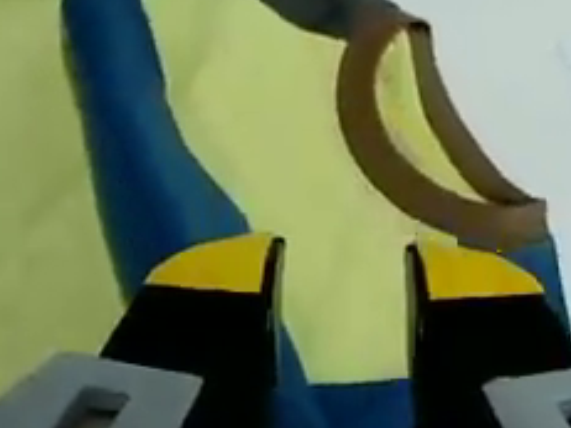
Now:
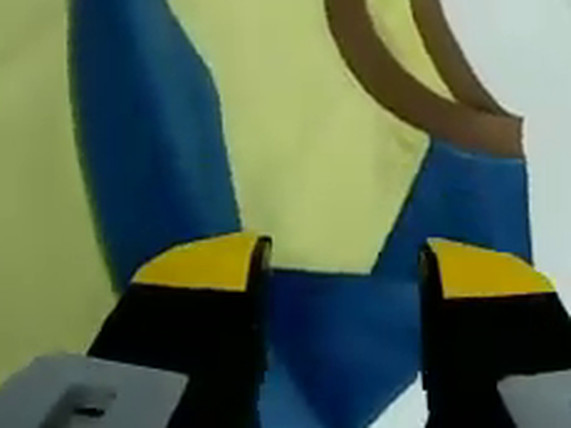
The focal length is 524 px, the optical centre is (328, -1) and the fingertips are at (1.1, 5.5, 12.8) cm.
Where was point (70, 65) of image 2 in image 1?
[100, 221]
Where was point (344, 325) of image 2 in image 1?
[401, 425]
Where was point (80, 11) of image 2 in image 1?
[100, 164]
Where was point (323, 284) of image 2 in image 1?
[375, 392]
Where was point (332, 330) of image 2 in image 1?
out of view
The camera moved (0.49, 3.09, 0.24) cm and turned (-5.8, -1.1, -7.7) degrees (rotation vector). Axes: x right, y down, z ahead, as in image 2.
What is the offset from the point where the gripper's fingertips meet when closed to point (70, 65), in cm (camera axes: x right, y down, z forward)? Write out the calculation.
Match in image 1: (100, 221)
Lens distortion: too large to triangulate
Estimated depth ≈ 18.9 cm
Right of the camera ≈ -10.2 cm
Down from the camera ≈ 2.6 cm
From the fingertips = (right, down, depth) - fingertips = (-10.2, 2.6, 18.9) - (1.1, 5.5, 12.8) = (-11.3, -2.9, 6.1) cm
Would the fingertips close on that exact spot? no
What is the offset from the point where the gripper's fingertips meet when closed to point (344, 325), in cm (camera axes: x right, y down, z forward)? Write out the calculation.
Match in image 1: (401, 425)
Lens distortion: too large to triangulate
Estimated depth ≈ 15.8 cm
Right of the camera ≈ 0.6 cm
Down from the camera ≈ 11.4 cm
From the fingertips = (right, down, depth) - fingertips = (0.6, 11.4, 15.8) - (1.1, 5.5, 12.8) = (-0.5, 5.9, 3.0) cm
Would the fingertips close on that exact spot? no
